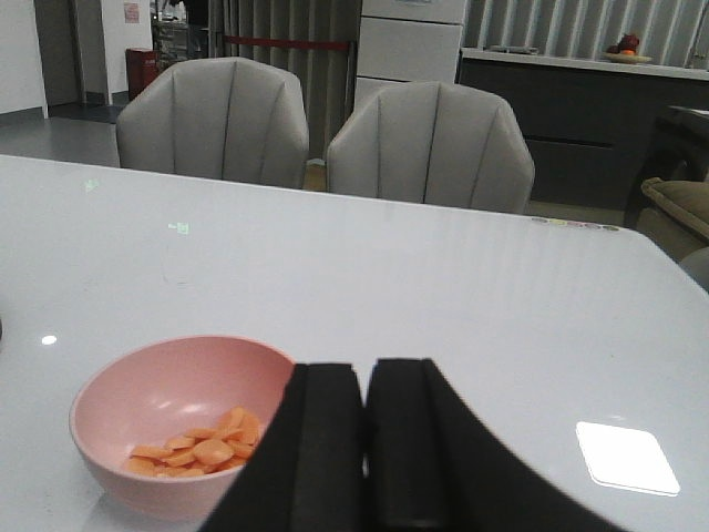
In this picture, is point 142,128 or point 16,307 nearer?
point 16,307

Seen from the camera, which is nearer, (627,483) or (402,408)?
(402,408)

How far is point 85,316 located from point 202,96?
98.5 cm

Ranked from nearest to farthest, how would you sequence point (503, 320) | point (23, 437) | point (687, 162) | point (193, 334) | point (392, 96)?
1. point (23, 437)
2. point (193, 334)
3. point (503, 320)
4. point (392, 96)
5. point (687, 162)

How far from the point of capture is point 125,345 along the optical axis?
18.34 inches

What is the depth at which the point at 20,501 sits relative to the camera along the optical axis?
0.315m

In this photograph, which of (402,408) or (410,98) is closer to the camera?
(402,408)

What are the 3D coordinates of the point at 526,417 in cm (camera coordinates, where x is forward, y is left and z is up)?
(42.5, -13.6, -12.7)

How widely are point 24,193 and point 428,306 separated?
613 millimetres

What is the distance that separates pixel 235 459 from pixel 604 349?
368 millimetres

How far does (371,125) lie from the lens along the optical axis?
50.01 inches

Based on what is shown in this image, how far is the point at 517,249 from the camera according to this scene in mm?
746

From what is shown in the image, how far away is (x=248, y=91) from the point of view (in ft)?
4.467

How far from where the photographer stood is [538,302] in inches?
23.96

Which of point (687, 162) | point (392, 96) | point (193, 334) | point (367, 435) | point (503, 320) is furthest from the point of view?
point (687, 162)

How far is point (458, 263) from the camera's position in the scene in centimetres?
69.2

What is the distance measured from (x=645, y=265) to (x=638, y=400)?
13.01 inches

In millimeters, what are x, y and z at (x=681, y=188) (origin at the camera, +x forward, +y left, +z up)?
(1426, -856, 166)

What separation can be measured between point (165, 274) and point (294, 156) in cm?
72.1

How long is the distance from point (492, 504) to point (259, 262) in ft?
1.928

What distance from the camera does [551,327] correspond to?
1.831 ft

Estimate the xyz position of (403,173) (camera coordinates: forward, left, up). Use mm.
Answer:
(1308, -126, 191)

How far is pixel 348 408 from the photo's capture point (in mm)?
98
